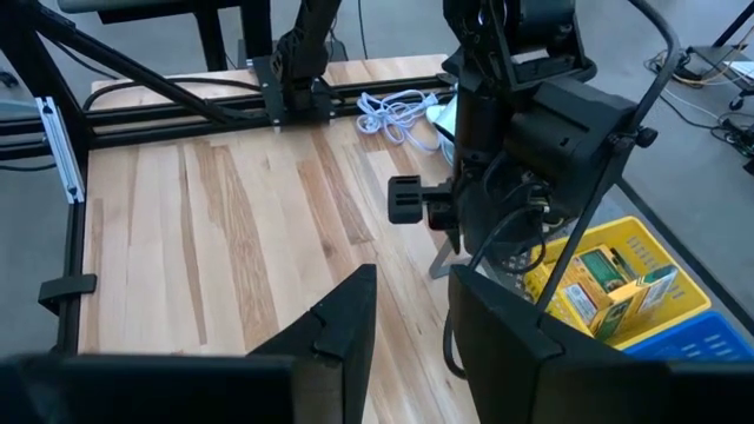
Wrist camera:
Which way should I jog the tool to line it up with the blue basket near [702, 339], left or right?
right
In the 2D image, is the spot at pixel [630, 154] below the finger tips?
no
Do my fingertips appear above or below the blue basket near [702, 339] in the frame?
above
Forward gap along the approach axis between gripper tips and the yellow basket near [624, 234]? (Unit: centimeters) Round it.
30 centimeters
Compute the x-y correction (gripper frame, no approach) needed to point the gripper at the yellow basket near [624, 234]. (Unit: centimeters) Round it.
27 centimeters to the right, 12 centimeters down
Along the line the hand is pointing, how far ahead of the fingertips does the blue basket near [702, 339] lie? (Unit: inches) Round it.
8 inches
